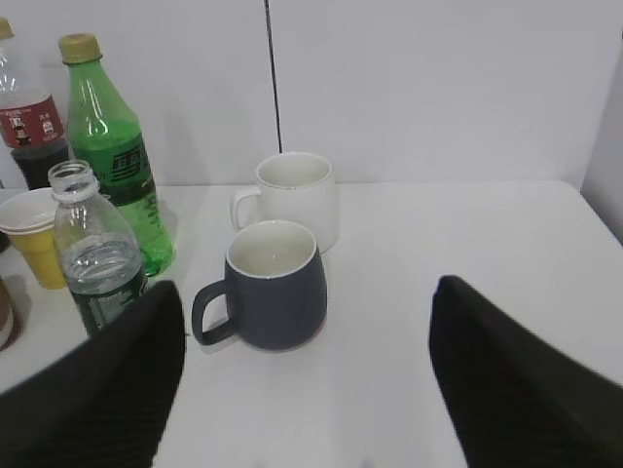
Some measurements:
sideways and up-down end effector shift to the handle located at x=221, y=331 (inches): 2.8 to the left and 7.2 down
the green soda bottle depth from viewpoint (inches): 16.3
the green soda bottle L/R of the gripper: left
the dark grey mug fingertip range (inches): 9.9
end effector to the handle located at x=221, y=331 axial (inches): 9.0
